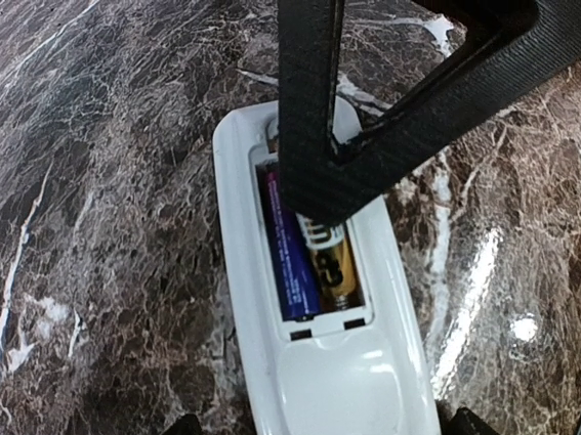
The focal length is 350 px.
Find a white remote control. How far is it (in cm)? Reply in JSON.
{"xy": [338, 389], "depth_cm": 8.0}
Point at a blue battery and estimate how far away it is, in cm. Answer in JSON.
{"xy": [288, 257], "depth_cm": 9.1}
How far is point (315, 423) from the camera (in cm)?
7.8
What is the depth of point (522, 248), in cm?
11.1
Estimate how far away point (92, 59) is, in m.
0.15
